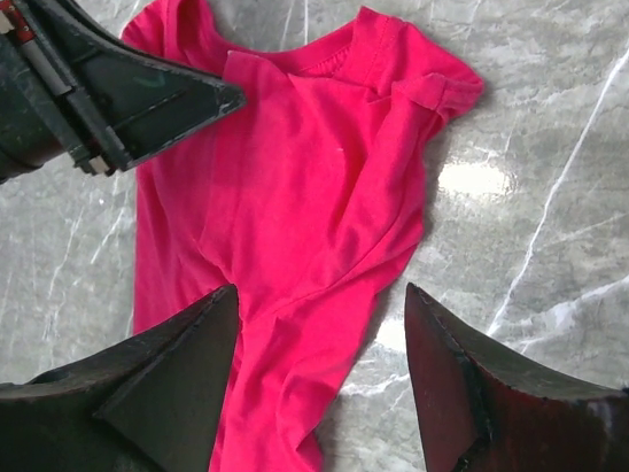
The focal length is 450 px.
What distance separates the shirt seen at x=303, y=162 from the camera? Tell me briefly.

That's 285 millimeters.

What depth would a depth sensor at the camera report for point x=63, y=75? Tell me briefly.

237 millimeters or so.

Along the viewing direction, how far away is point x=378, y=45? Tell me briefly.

256 millimeters, roughly.

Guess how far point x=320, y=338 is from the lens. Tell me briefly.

About 293 millimeters.

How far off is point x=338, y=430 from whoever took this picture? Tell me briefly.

It's roughly 306 millimeters from the lens.

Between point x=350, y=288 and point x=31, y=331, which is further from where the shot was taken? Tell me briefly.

My answer is point x=31, y=331.

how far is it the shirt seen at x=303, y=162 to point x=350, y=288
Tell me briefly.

Straight line: 84 millimeters.

